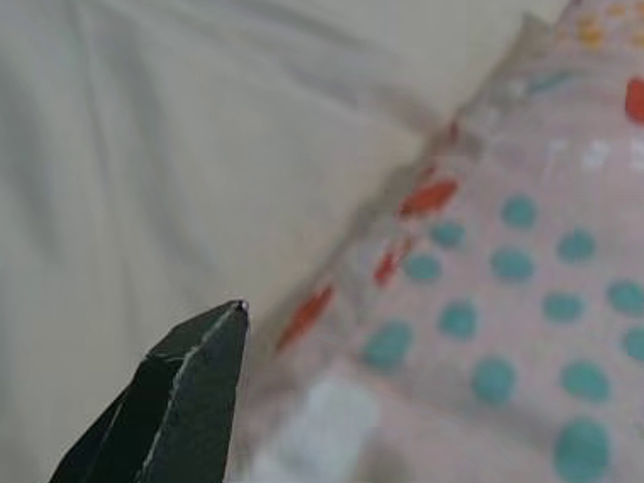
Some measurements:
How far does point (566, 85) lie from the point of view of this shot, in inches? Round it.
about 12 in

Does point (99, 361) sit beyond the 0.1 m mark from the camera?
yes

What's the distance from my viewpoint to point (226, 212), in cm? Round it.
about 34 cm

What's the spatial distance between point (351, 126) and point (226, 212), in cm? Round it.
about 12 cm

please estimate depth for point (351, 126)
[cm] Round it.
about 42 cm

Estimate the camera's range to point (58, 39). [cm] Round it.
about 42 cm

